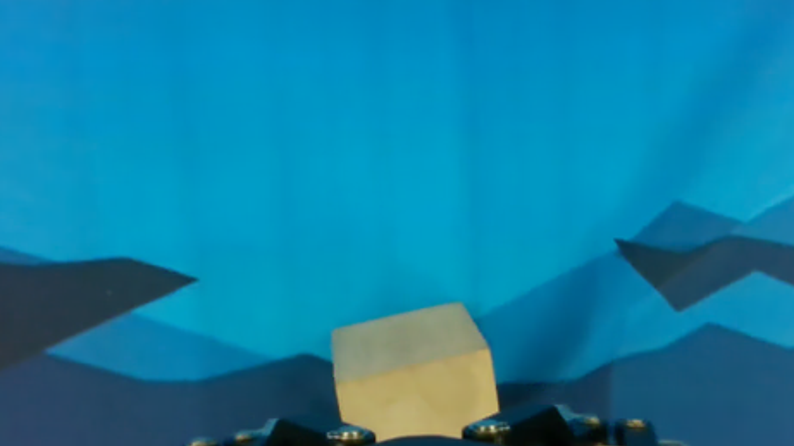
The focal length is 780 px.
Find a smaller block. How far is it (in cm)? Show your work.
Position in the image: (410, 359)
Edges: (336, 390), (492, 364)
Size in pixels = √((492 - 336)² + (390 - 364)²) = 158 px
True size ≈ 5.1 cm
Distance = focal length × true size / size in pixels = 780 × 5.1 / 158 = 25.2 cm
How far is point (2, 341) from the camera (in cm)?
32.0
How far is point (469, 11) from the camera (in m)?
0.321
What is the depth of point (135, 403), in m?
0.333
